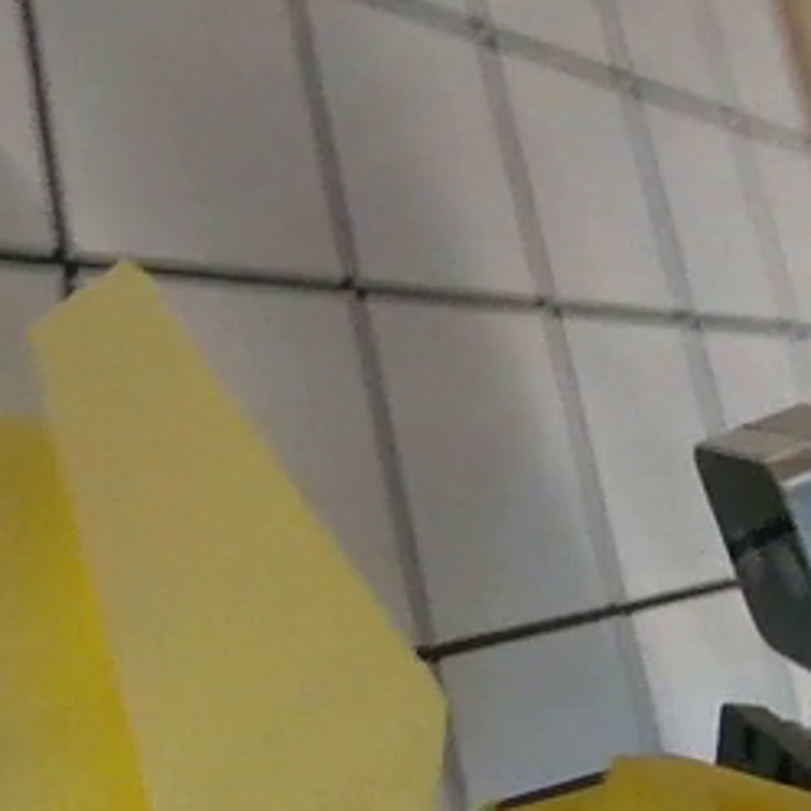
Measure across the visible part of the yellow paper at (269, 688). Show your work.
Actual span ≈ 4.9 cm
Endpoints: (130, 725), (407, 652)
Apparent span = √((407 - 130)² + (725 - 652)²) = 286 px
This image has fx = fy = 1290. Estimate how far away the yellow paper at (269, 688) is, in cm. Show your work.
Distance = focal length · actual span / apparent span = 1290 · 4.9 / 286 = 22.1 cm
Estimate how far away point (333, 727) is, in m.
0.221
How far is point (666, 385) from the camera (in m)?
0.469
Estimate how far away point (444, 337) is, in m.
0.382
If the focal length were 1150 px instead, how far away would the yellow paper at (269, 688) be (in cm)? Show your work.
Distance = focal length · actual span / apparent span = 1150 · 4.9 / 286 = 19.7 cm
